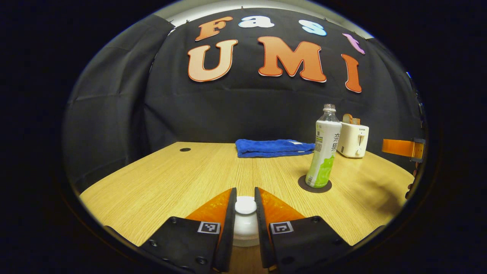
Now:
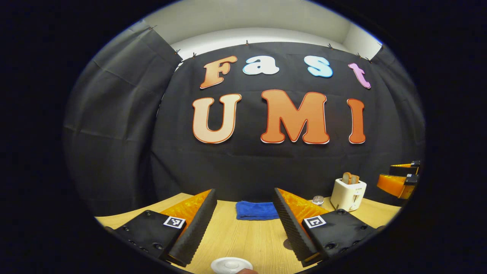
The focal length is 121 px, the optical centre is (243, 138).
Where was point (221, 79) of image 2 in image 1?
[217, 32]
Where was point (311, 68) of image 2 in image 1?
[305, 27]
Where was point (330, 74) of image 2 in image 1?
[324, 34]
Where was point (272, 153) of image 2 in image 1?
[270, 86]
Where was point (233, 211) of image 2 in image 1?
[233, 151]
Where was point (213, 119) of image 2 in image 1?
[209, 61]
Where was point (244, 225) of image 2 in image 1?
[248, 163]
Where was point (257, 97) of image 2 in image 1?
[253, 41]
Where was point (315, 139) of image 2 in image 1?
[312, 76]
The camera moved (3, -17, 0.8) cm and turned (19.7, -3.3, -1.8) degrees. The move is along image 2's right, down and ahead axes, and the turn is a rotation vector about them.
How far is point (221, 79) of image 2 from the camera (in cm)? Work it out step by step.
Match in image 1: (217, 32)
Lens distortion: too large to triangulate
Estimated depth ≈ 75.5 cm
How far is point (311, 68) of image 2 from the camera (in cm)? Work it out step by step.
Match in image 1: (305, 27)
Lens distortion: too large to triangulate
Estimated depth ≈ 61.0 cm
